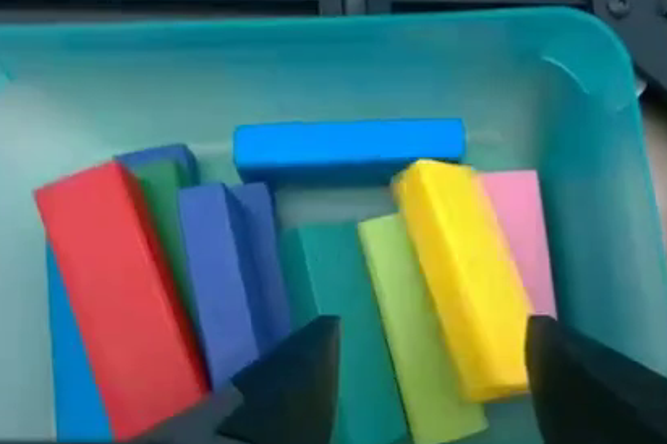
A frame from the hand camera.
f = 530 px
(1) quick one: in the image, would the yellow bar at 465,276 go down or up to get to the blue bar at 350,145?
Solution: up
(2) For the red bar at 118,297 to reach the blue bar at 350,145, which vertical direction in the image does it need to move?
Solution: up
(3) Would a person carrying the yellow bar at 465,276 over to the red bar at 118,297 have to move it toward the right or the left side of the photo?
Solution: left
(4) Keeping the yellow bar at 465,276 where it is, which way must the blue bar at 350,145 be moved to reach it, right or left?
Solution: right
